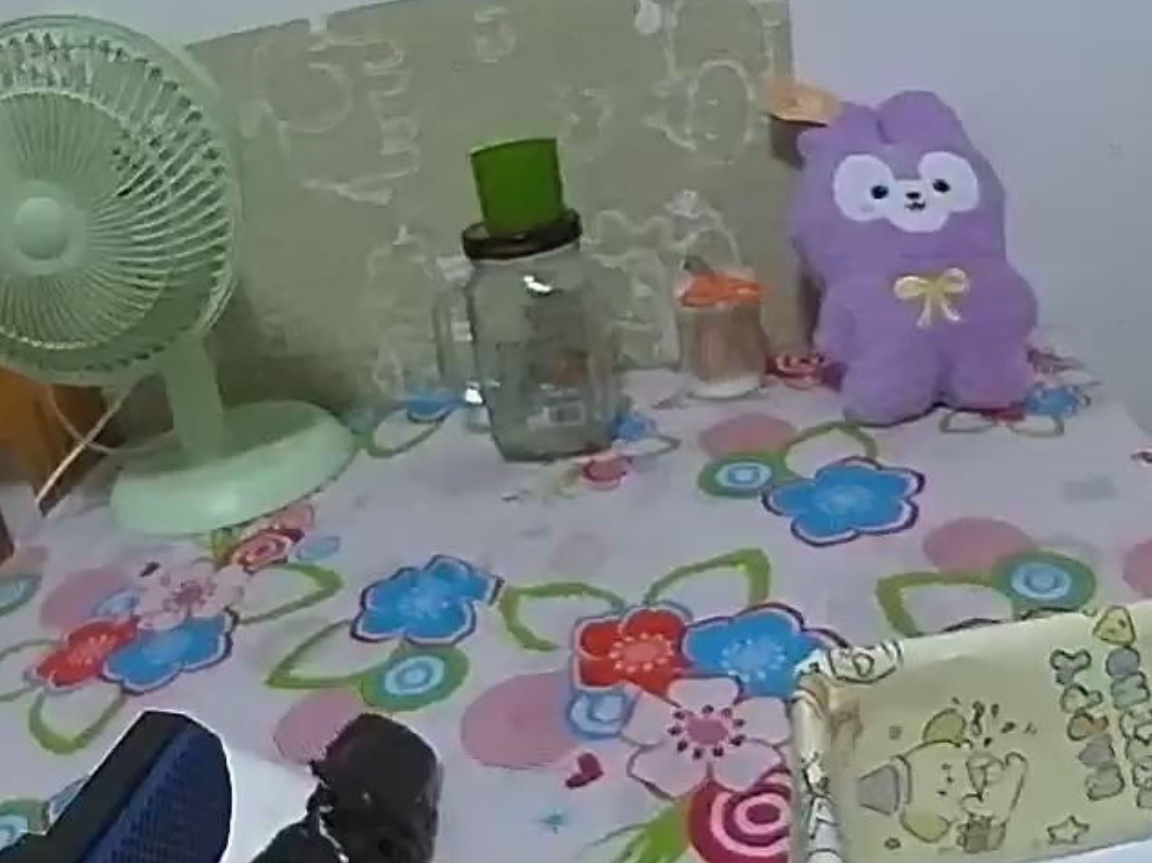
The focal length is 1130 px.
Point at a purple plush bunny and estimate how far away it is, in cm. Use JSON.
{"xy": [897, 216], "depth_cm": 66.1}
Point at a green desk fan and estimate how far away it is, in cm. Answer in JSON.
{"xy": [64, 165], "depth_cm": 51.3}
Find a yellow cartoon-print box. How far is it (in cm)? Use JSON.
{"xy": [1019, 741], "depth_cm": 30.0}
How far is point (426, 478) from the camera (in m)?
0.672
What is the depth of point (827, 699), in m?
0.282
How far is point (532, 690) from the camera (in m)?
0.459
